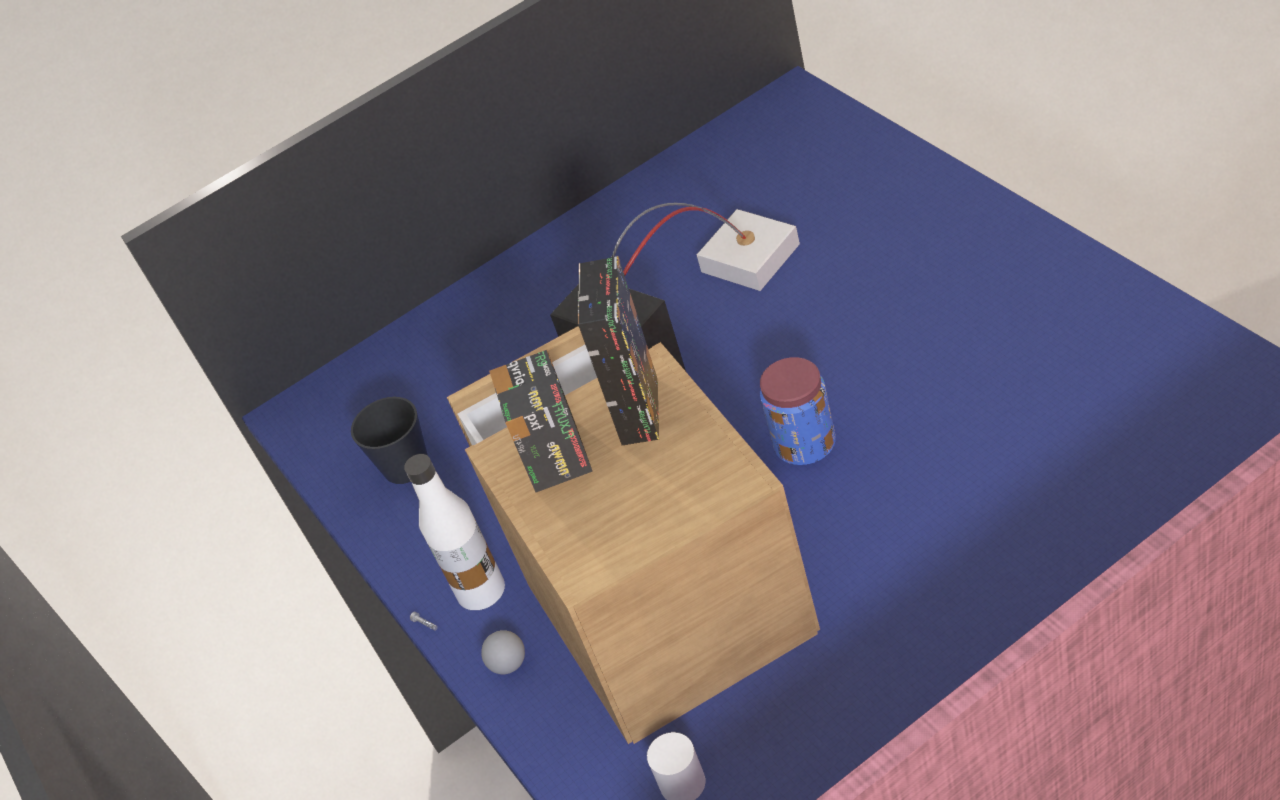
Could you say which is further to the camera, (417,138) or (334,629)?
(334,629)

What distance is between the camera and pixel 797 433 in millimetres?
1867

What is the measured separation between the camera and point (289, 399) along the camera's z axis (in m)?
2.210

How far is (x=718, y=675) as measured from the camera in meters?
1.703

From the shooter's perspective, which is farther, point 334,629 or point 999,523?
point 334,629

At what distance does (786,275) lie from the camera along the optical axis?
2.149 metres

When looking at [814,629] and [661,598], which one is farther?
[814,629]

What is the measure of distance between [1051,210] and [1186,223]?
0.279 m

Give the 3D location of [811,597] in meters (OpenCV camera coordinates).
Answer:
(0.183, 0.211, 1.706)

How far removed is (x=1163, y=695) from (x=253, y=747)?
1.884 m

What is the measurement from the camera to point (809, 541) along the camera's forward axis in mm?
1834

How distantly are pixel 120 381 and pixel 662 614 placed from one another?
2501mm

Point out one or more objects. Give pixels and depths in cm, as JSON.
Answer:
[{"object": "bottle", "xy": [454, 538], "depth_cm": 178.5}, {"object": "cup", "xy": [389, 436], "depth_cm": 207.0}]

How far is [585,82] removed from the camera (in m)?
2.249

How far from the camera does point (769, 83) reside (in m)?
2.453

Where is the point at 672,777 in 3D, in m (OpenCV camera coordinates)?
(0.033, 0.380, 1.603)

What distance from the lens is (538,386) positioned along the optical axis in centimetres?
158.9

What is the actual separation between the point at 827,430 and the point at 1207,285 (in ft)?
5.220
